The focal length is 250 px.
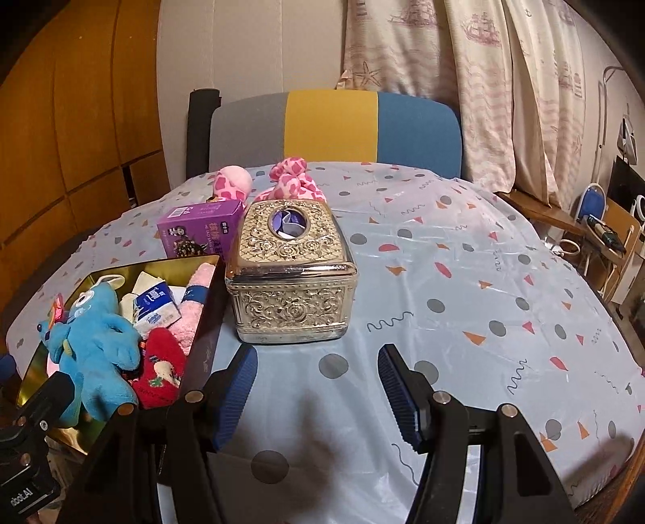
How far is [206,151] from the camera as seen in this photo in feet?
3.34

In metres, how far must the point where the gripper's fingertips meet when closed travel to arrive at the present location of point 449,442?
0.09

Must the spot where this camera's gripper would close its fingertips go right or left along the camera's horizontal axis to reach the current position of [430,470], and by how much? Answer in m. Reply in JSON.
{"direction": "right", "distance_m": 0.028}

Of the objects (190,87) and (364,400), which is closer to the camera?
(364,400)

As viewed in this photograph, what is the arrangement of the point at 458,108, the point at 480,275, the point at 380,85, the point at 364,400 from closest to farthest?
the point at 364,400, the point at 480,275, the point at 458,108, the point at 380,85

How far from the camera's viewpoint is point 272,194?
33.7 cm

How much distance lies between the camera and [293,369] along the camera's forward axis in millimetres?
239

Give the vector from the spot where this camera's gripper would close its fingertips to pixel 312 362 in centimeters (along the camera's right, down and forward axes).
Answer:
(-0.6, 4.7, 11.6)

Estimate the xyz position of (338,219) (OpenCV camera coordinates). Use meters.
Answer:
(0.047, -0.135, 0.524)

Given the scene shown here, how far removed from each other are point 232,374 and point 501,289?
1.418 ft

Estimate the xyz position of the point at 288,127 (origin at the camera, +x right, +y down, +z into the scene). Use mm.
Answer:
(-116, -638, 877)

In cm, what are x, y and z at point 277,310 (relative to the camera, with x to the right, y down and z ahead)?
(-3.6, 2.6, 22.6)

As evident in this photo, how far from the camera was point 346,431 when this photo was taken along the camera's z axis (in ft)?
0.61

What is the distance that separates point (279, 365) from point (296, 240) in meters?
0.13

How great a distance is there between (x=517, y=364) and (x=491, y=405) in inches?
3.25

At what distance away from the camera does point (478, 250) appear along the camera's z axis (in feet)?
1.40

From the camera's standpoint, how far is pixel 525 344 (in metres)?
0.25

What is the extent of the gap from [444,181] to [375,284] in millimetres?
534

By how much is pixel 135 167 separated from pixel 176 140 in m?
0.33

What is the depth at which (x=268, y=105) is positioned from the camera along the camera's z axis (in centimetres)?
85.6

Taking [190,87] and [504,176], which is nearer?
[504,176]

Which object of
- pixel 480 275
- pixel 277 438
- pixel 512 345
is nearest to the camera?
pixel 277 438

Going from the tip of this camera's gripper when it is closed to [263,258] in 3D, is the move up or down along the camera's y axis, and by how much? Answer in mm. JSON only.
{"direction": "up", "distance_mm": 56}

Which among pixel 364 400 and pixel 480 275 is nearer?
pixel 364 400

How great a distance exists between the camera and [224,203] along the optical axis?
0.32 m

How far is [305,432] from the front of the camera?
0.18m

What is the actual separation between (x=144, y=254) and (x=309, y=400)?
43.7cm
